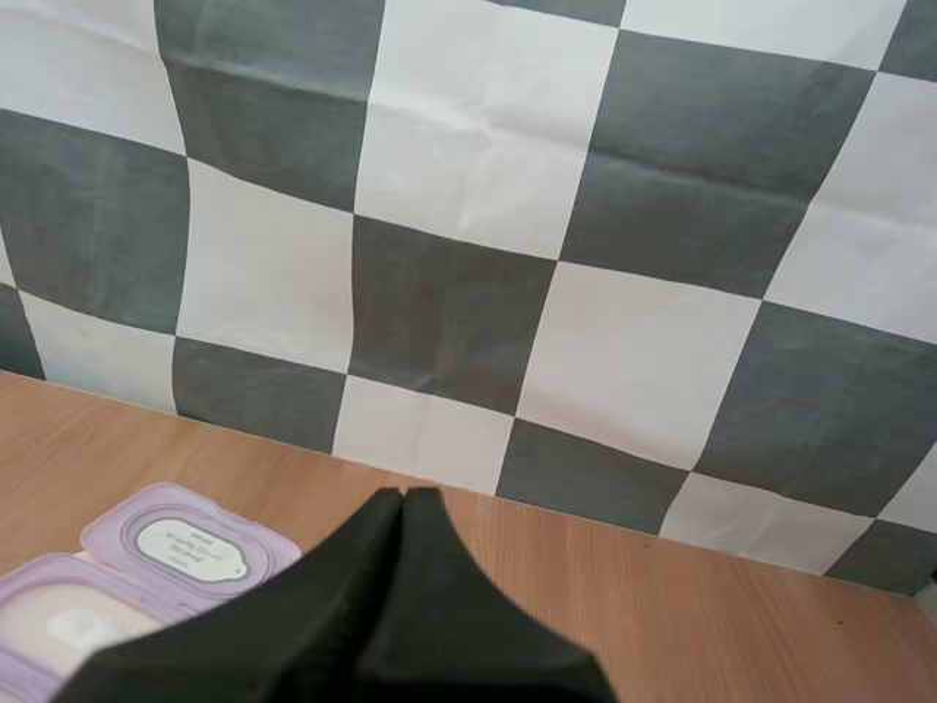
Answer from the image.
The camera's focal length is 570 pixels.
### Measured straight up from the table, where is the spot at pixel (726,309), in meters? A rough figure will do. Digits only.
0.22

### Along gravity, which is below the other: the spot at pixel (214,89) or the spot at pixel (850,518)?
spot at pixel (850,518)

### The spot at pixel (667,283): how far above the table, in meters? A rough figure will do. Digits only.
0.23

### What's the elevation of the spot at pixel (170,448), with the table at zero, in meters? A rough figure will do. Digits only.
0.00

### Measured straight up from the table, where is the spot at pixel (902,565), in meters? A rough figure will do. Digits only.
0.04

